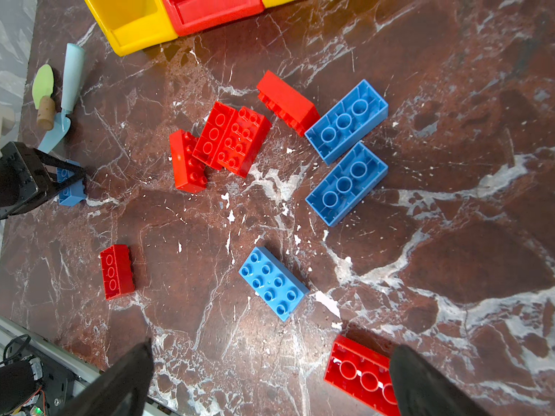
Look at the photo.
[request] Tell me how wide the blue brick located at (361,109) is.
[reply] 3.7 cm
[request] Estimate depth: the toy trowel located at (74,57).
[reply] 41.2 cm
[request] Find the depth of the blue brick located at (361,109).
[reply] 21.5 cm
